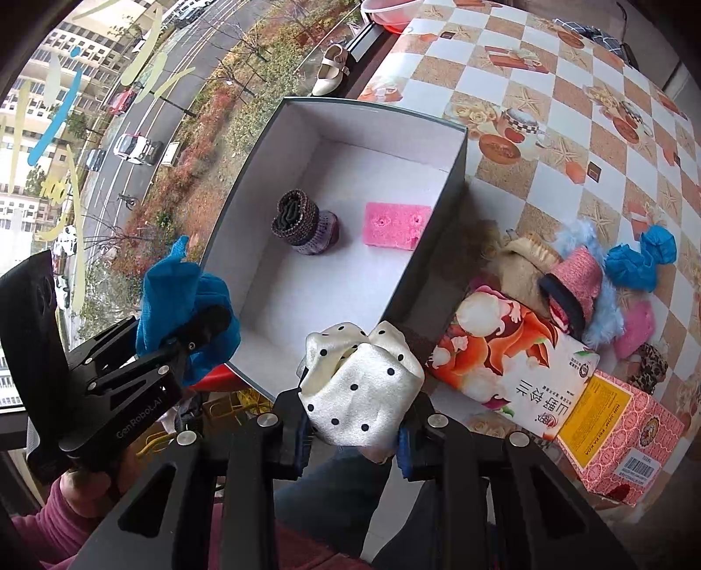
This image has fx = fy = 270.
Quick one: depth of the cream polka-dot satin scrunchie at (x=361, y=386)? 82 millimeters
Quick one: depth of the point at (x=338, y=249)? 309 millimeters
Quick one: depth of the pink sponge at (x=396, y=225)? 266 millimeters
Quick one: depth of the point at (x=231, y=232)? 278 millimeters
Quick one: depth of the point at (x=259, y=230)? 319 millimeters
